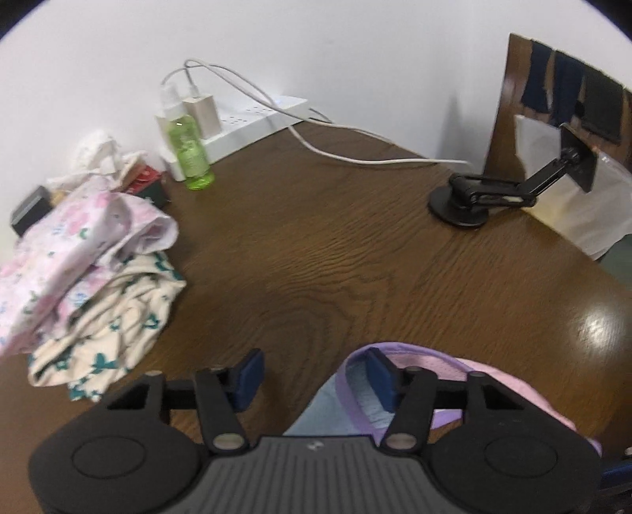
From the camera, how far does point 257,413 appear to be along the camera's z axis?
0.423 feet

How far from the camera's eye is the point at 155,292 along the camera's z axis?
6.57 inches

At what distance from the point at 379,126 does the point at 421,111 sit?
155 mm

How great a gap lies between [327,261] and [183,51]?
339 millimetres

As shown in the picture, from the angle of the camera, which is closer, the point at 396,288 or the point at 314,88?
the point at 396,288

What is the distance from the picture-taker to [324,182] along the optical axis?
9.08 inches

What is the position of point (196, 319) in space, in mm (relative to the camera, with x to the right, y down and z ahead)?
(-72, 21, 164)

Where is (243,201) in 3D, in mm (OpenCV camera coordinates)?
(-60, -68, 227)

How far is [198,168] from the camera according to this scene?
0.24 metres

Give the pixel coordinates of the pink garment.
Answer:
(454, 370)

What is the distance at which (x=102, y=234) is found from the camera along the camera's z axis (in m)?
0.14

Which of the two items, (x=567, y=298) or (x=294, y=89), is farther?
(x=294, y=89)

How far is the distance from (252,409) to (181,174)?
9.35 inches

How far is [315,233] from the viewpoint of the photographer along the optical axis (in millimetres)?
196

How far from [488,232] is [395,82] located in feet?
1.64

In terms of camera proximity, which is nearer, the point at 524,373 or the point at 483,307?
the point at 524,373

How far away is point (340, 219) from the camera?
0.662 ft

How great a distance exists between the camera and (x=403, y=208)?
8.01 inches
